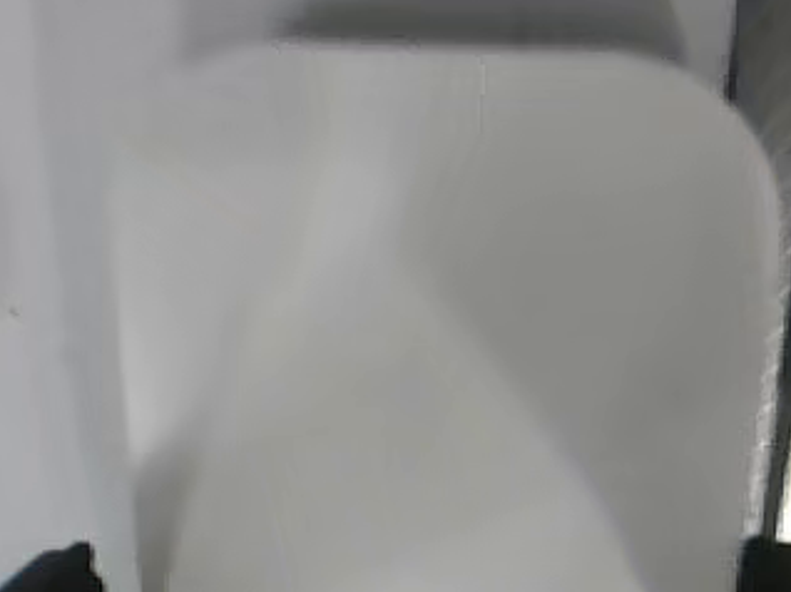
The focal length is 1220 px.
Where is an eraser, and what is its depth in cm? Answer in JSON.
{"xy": [446, 461], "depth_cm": 12.4}
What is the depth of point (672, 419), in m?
0.120
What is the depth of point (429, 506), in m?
0.126
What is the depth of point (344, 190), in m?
0.114
